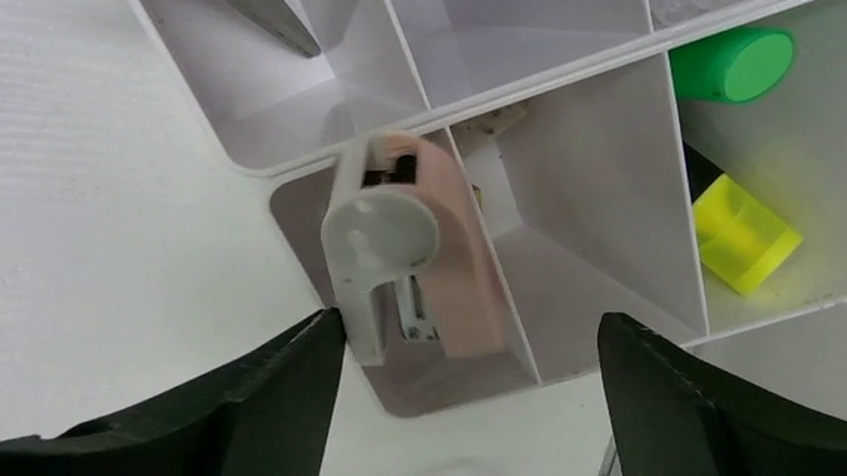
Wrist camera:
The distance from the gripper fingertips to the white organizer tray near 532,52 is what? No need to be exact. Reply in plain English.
It measures 7 centimetres.
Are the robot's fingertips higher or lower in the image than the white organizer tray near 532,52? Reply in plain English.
In the image, the robot's fingertips appear lower than the white organizer tray near 532,52.
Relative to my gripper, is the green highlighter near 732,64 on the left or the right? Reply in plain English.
Going by the photo, right.
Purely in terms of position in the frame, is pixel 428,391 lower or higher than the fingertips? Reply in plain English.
Pixel 428,391 is lower in the frame.
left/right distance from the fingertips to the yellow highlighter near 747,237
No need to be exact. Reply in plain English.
Maybe 9 centimetres right.
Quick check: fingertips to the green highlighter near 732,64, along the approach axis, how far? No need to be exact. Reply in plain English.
The green highlighter near 732,64 is 3 centimetres ahead.
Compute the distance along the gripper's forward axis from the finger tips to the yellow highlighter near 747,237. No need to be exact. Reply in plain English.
Close to 4 centimetres.
